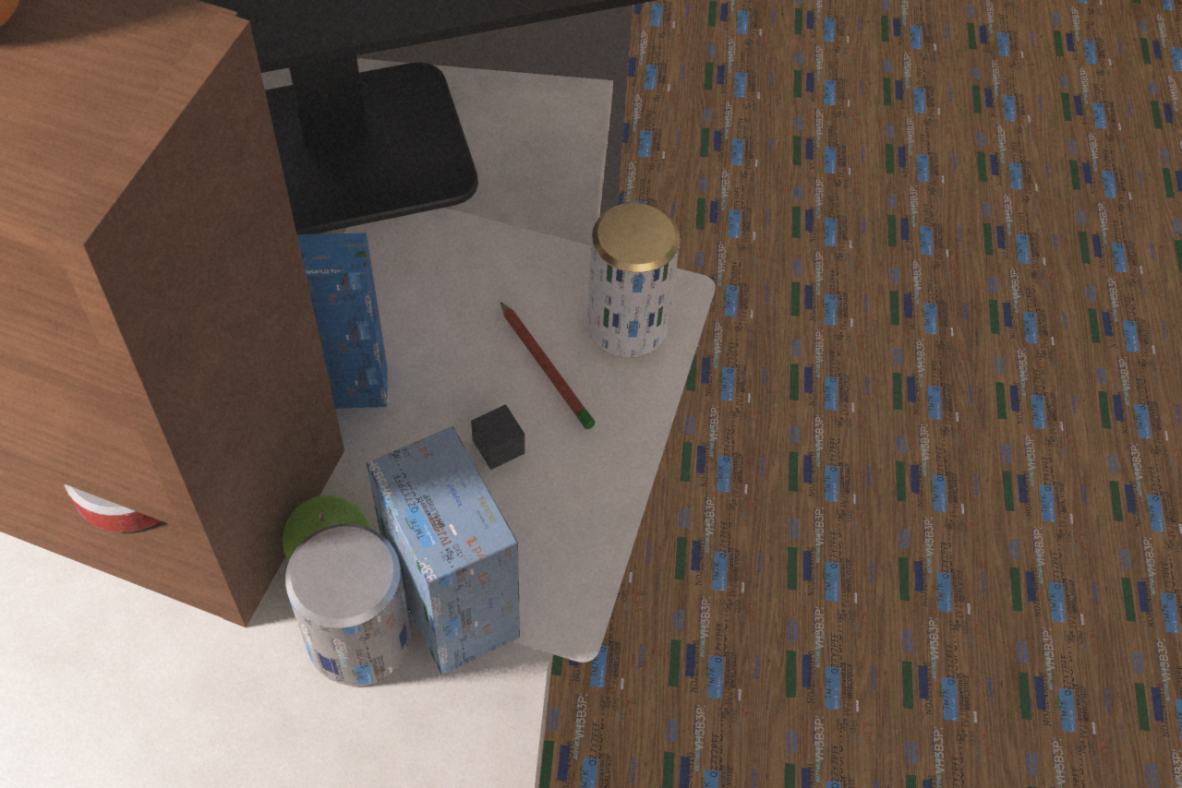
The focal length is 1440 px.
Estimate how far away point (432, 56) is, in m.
1.516
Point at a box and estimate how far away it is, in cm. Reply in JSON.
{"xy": [449, 548], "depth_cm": 89.5}
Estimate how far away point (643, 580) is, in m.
2.093
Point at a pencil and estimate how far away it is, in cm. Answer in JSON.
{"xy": [548, 367], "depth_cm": 114.2}
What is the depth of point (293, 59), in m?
1.157
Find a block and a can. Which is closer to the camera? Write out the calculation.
Block: pixel (498, 436), depth ~ 108.2 cm
Can: pixel (350, 603), depth ~ 91.9 cm
Comparison: 91.9 < 108.2
Closer to the camera: can
